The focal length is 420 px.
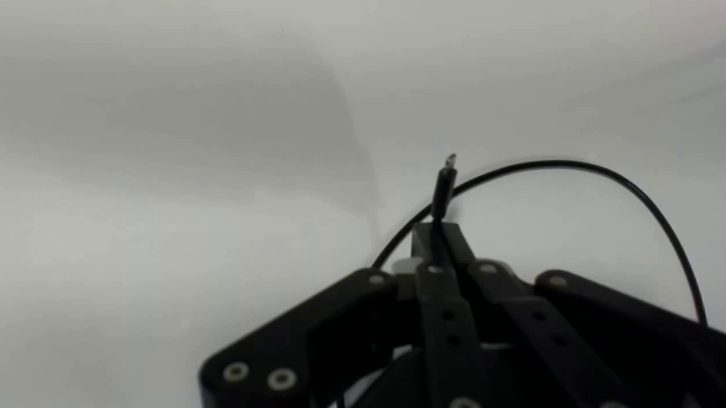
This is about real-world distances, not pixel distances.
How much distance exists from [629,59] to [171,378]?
30.9 cm

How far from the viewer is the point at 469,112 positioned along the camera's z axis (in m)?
0.224

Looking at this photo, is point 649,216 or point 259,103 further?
point 649,216

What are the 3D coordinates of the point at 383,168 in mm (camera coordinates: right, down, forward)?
(10, -18, 205)

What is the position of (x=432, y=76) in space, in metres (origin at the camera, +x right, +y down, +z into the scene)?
(0.036, -0.067, 0.219)

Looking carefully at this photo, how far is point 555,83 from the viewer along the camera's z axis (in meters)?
0.244

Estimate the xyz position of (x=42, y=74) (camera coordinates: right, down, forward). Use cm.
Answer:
(-12.5, -5.1, 16.6)

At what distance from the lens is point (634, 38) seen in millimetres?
269

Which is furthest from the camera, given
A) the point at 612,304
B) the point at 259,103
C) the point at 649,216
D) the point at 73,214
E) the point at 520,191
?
the point at 649,216

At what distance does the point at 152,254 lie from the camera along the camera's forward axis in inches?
6.70

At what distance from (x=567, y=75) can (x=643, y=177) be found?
8.0cm

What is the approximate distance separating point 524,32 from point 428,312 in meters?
0.204

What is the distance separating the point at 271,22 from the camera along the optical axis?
197 mm

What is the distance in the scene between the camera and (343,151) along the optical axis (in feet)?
0.657

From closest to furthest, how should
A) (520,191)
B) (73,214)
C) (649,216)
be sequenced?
(73,214)
(520,191)
(649,216)

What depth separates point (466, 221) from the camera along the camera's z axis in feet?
0.710

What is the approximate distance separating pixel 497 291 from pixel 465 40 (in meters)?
0.161

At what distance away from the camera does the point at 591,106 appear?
251 mm

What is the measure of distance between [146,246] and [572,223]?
0.217m

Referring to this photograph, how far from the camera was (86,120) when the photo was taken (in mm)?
169

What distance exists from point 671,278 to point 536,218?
106 millimetres

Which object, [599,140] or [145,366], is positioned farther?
[599,140]

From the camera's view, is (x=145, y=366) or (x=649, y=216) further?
(x=649, y=216)
